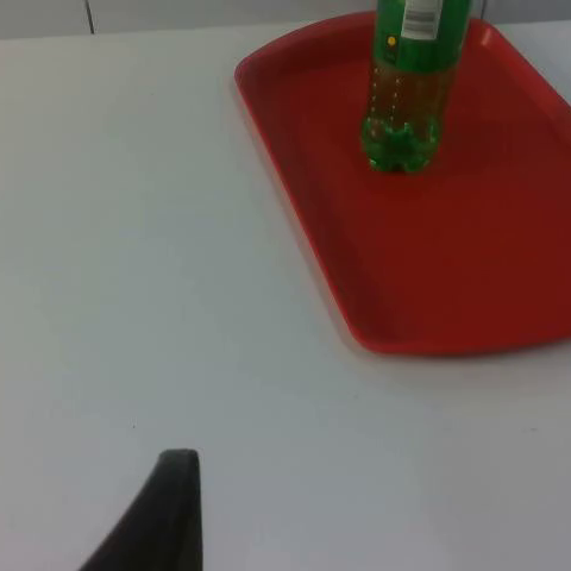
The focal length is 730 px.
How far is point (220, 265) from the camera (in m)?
0.530
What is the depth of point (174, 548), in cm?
8.4
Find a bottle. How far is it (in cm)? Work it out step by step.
Position in the image: (419, 41)
Opposite edges: (370, 78), (450, 88)
Size in the image = √((450 − 370)² + (88 − 78)²) = 81 px
True size ≈ 5.8 cm
Depth = focal length × true size ÷ size in the image = 730 × 5.8 ÷ 81 = 52.3 cm
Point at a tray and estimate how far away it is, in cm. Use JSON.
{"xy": [458, 258], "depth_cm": 52.6}
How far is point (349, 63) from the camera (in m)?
0.687
